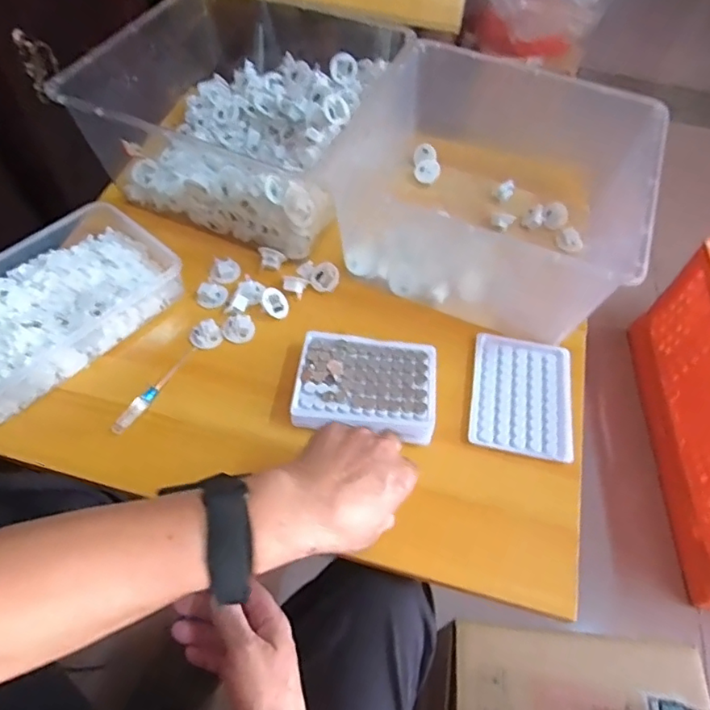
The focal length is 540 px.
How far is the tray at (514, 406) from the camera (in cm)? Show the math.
Edge pixels: (522, 340), (523, 456)
Real span ≈ 11.8 cm
Apparent span = sqrt((523 - 522)^2 + (456 - 340)^2) = 116 px
Distance = focal length * real span / apparent span = 540 * 11.8 / 116 = 54.9 cm
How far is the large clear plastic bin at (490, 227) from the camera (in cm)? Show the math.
Edge pixels: (315, 168), (649, 259)
Real span ≈ 39.8 cm
Apparent span = sqrt((649 - 315)^2 + (259 - 168)^2) = 346 px
Distance = focal length * real span / apparent span = 540 * 39.8 / 346 = 62.1 cm
